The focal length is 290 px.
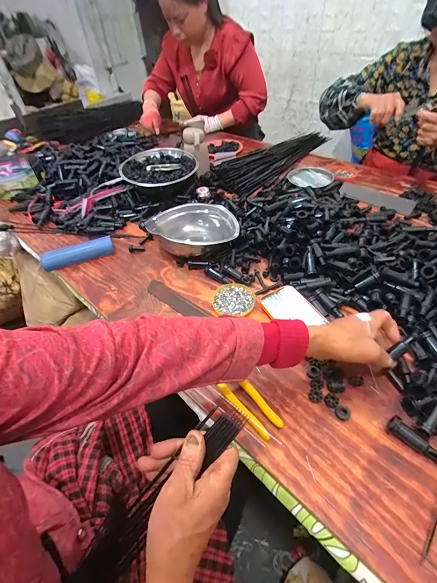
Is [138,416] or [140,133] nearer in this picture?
[138,416]

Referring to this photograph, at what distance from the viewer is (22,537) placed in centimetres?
21.1

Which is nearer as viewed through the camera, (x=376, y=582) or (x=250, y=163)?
(x=376, y=582)

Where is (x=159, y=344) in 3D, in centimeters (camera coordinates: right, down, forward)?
(-6.3, 5.6, 30.9)

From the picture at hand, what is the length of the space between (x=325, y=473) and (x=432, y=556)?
4.70 inches

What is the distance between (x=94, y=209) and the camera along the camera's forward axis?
2.722 ft

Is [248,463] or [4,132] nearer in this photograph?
[248,463]

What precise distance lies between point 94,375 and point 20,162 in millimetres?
1076

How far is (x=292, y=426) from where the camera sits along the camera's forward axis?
40.5 centimetres

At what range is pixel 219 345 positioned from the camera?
33.2 cm

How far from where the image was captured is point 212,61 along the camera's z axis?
1170 millimetres

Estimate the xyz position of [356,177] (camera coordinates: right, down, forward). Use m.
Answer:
(0.432, -0.358, 0.904)

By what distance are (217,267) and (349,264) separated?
0.891 feet

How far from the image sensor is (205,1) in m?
1.10

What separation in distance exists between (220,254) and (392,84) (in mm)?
943

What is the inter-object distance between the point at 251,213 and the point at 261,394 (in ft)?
1.53

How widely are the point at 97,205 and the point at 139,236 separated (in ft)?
0.65

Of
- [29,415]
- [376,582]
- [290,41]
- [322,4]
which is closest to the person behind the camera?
[29,415]

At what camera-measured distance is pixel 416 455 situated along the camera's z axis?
37.0 cm

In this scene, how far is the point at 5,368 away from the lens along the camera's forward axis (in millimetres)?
213

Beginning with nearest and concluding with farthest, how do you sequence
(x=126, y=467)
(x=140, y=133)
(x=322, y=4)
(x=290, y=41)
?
(x=126, y=467)
(x=140, y=133)
(x=322, y=4)
(x=290, y=41)

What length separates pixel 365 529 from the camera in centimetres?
32.6

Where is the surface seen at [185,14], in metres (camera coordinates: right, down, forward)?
(-0.126, -1.075, 1.119)
